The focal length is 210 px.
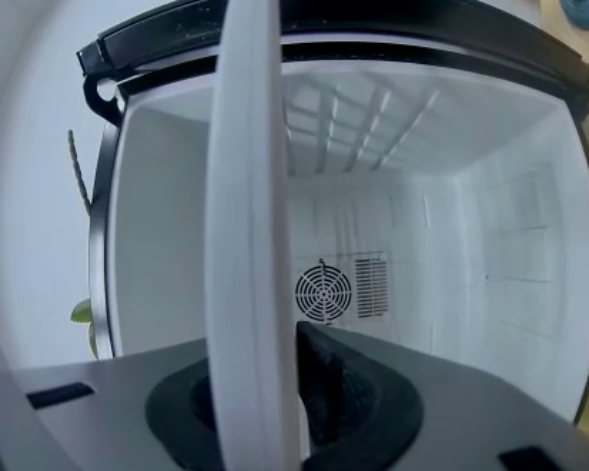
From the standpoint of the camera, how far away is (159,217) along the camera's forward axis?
15.1cm

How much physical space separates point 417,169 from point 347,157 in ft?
0.389

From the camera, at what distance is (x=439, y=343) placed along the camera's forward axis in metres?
0.288

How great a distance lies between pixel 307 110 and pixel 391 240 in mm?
222

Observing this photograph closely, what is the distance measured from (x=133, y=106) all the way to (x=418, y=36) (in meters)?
0.207

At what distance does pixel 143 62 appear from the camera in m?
0.098

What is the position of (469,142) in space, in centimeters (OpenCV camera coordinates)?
(19.6, -10.1, 18.9)

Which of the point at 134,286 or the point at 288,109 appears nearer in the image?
the point at 134,286

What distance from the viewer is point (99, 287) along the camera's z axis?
112mm

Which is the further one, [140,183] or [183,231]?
[183,231]

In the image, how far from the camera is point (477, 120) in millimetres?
149

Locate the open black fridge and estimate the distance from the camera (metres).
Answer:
(462,234), 0.289 metres

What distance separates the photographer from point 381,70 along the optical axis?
0.368ft

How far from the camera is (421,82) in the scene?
4.59 inches

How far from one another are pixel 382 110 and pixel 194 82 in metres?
0.143

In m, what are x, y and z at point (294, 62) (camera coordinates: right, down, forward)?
(0.000, -0.109, 0.112)

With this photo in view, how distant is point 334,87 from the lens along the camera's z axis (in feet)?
0.417

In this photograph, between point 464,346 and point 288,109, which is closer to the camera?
point 288,109
